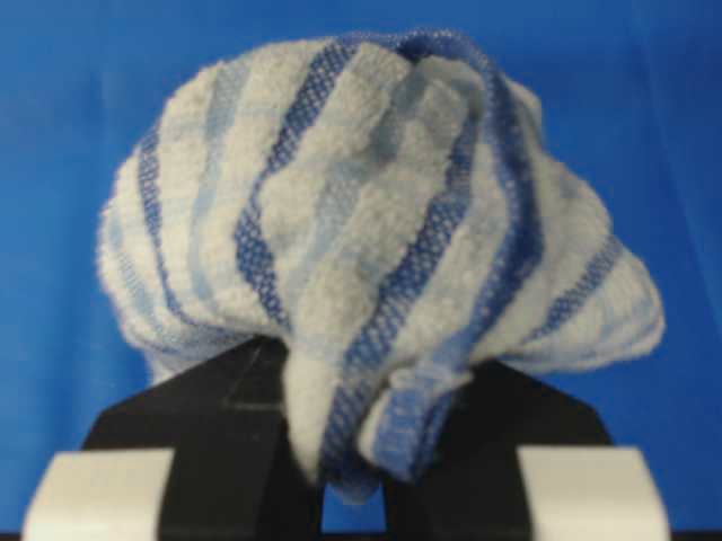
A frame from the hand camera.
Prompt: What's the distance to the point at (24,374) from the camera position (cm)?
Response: 29.8 cm

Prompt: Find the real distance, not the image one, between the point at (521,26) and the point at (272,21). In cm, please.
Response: 12.5 cm

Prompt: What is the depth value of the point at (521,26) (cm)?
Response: 37.0 cm

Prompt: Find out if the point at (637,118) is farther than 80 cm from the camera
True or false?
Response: False

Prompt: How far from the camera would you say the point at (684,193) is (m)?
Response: 0.333 m

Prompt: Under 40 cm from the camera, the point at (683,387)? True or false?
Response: True

